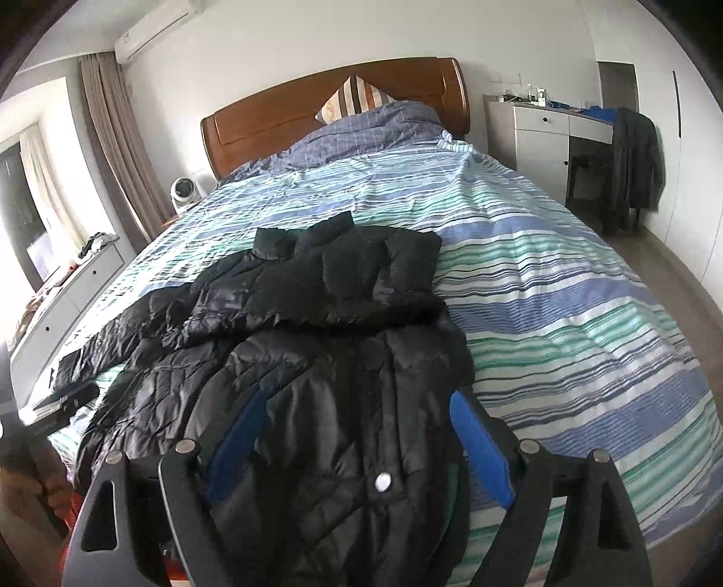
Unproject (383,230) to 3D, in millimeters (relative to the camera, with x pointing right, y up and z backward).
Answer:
(48, 148, -491)

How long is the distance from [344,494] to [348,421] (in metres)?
0.06

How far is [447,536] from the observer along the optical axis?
11.8 cm

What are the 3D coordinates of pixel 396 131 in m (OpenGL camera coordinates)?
(0.205, 0.957, -1.237)

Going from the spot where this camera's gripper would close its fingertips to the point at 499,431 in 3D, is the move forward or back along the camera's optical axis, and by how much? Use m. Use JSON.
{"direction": "back", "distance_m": 0.050}

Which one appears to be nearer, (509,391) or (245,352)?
(509,391)

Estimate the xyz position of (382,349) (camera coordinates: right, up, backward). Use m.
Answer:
(0.024, -0.036, -0.267)

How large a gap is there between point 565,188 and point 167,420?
2149 millimetres

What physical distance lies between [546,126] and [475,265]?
5.064 feet

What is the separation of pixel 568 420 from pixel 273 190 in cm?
121.3

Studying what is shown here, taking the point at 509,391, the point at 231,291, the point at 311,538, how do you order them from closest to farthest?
the point at 311,538, the point at 509,391, the point at 231,291

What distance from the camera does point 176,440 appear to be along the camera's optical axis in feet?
0.70

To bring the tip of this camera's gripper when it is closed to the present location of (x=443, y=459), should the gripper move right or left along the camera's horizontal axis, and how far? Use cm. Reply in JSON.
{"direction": "right", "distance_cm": 5.3}

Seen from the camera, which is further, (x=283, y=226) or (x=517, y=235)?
(x=283, y=226)

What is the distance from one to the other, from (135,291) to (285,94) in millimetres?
1547

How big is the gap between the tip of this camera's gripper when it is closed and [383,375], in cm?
11.1

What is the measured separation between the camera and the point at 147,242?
182.3 centimetres

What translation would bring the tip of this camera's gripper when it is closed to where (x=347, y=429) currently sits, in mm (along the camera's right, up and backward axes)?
(-9, -55, -74)

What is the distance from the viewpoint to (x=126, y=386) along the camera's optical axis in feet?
1.01

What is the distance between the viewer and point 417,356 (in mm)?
242

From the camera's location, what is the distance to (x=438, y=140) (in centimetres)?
120.2

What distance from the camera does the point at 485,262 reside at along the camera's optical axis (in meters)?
0.40

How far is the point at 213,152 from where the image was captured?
1.61 meters

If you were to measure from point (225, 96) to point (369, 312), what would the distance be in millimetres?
2148

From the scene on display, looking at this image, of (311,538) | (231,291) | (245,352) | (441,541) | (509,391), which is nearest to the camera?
(441,541)

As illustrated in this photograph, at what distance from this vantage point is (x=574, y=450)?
0.541 feet
